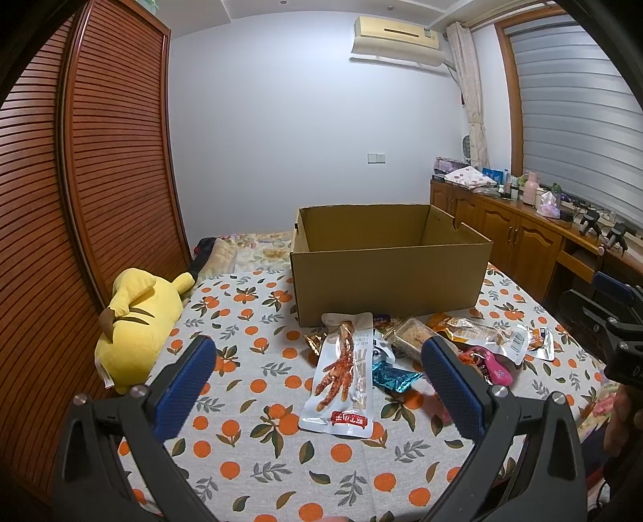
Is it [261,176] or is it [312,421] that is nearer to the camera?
[312,421]

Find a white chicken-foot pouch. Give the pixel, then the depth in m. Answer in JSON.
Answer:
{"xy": [341, 377], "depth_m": 0.254}

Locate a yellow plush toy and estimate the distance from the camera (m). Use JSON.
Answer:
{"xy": [136, 321], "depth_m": 0.447}

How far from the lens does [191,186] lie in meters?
1.968

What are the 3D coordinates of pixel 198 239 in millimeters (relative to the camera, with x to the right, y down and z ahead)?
(-1183, -266, 2198)

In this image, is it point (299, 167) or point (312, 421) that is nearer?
point (312, 421)

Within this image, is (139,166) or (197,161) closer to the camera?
(139,166)

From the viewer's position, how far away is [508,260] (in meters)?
1.304

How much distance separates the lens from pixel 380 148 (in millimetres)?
2030

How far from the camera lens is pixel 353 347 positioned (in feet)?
0.949

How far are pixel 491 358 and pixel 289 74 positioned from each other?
90.42 inches

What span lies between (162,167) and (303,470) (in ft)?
4.272

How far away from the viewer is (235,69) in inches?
60.56

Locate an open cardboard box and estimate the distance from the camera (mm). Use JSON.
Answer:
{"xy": [388, 264], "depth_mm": 316}

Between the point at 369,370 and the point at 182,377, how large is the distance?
22.8cm

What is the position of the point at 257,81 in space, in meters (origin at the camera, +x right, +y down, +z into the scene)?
(-0.533, -1.584, 1.628)

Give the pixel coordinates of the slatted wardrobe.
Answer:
[80, 201]

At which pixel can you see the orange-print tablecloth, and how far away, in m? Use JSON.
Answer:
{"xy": [257, 434], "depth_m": 0.207}

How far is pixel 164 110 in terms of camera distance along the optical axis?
0.882m

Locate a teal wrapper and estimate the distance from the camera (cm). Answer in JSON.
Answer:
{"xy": [396, 377], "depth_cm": 24.5}

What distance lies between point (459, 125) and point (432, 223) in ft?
7.563

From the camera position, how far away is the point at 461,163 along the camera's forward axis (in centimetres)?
184.4

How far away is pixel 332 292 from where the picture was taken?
1.093ft
